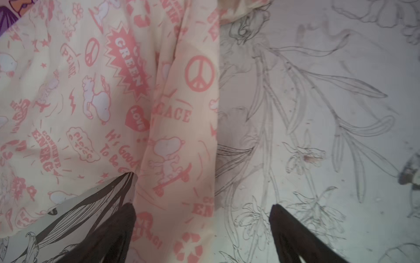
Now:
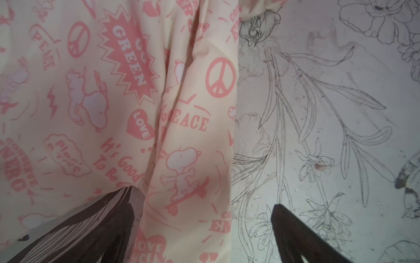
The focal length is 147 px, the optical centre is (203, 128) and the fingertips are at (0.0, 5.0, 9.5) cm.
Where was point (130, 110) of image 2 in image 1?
[129, 106]
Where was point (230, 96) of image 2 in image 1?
[211, 90]
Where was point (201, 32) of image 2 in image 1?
[181, 35]
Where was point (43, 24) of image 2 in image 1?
[69, 43]
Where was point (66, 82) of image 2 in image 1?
[82, 85]
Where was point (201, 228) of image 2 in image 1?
[183, 210]
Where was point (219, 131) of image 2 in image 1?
[201, 122]
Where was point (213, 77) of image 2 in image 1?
[192, 73]
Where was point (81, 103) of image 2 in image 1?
[91, 101]
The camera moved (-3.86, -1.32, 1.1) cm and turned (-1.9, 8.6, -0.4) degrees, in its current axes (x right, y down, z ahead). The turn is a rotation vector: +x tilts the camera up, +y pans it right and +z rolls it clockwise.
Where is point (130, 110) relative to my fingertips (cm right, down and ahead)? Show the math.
In image 1: (129, 106)
Lens distortion: small
With the camera's turn undone = (129, 106) rotated by (1.9, -8.6, 0.4) degrees = (98, 98)
Shift in x = 98 - 130 = -32 px
Pixels from centre = 98 - 203 = -105 px
Depth = (focal length * move right - pixels from centre * move ahead) / shift = (147 * (-3.86) - (-105) * 1.1) / (-32) = (-567.42 - (-115.5)) / (-32) = -451.92 / (-32) = 14.1 cm
Right of the camera: about -6.9 cm
Down from the camera: about -1.6 cm
From the fingertips = (right, down, depth) - fingertips = (-6.9, -1.6, 14.1) - (0.0, 5.0, 9.5) = (-6.9, -6.6, 4.6) cm
Between the fingers? no
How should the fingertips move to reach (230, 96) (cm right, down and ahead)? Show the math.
In image 1: (211, 90)
Lens distortion: small
With the camera's turn undone = (211, 90) rotated by (1.9, -8.6, 0.4) degrees = (189, 85)
Shift in x = 189 - 230 = -41 px
Pixels from centre = 189 - 203 = -14 px
Depth = (focal length * move right - pixels from centre * move ahead) / shift = (147 * (-3.86) - (-14) * 1.1) / (-41) = (-567.42 - (-15.4)) / (-41) = -552.02 / (-41) = 13.5 cm
Right of the camera = (x - centre x) * depth / focal length = (230 - 203) * 13.5 / 147 = 2.5 cm
Down from the camera = (y - centre y) * depth / focal length = (96 - 128) * 13.5 / 147 = -2.9 cm
From the fingertips = (right, down, depth) - fingertips = (2.5, -2.9, 13.5) - (0.0, 5.0, 9.5) = (2.5, -7.9, 4.0) cm
Between the fingers? no
